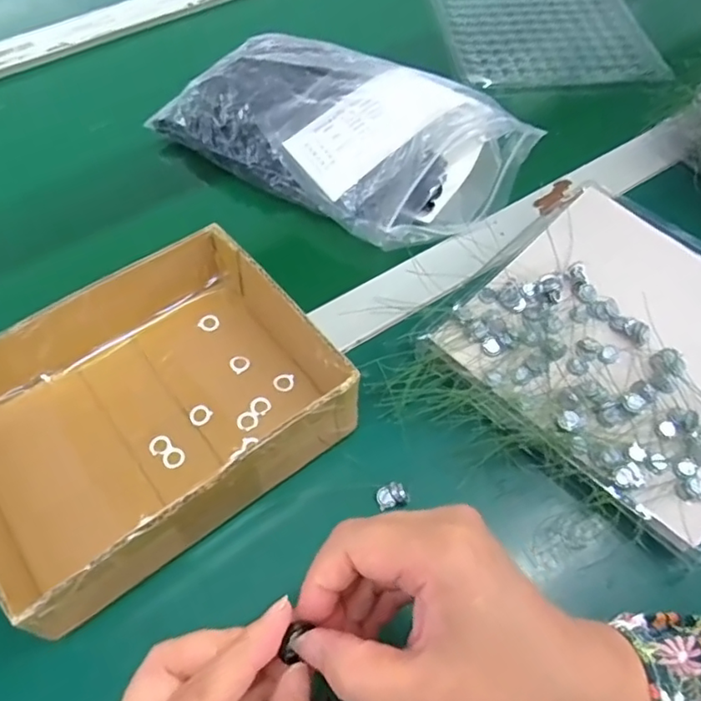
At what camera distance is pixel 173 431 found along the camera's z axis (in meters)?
0.360

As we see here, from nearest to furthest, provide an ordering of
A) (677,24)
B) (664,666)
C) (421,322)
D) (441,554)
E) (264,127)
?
1. (441,554)
2. (664,666)
3. (421,322)
4. (264,127)
5. (677,24)

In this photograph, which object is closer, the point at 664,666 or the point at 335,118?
the point at 664,666

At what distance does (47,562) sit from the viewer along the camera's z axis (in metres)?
0.311

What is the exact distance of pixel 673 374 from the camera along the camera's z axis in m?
0.372

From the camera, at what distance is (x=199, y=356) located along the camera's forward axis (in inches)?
15.37

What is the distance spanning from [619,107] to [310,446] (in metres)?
0.426

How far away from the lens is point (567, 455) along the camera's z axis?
35.1 centimetres

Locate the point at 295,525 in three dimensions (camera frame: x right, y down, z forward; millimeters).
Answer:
(-33, 106, 349)

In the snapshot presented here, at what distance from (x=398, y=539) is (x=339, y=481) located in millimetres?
153

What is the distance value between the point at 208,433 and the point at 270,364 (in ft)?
0.206

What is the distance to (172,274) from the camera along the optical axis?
38.5 centimetres

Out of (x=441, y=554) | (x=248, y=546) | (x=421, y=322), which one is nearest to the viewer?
(x=441, y=554)

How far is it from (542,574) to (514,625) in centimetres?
15.0

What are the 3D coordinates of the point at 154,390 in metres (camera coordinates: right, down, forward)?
(-0.127, 0.027, 0.375)

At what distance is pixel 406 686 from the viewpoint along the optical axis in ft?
0.625

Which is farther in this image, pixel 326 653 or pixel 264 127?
pixel 264 127

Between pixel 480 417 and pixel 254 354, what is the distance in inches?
6.04

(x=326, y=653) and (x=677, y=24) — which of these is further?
(x=677, y=24)

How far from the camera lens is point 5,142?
57.6cm

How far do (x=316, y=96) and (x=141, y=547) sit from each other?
368 mm

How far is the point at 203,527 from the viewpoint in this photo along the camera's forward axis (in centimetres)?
31.2

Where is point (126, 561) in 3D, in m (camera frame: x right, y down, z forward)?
(-0.109, 0.103, 0.278)
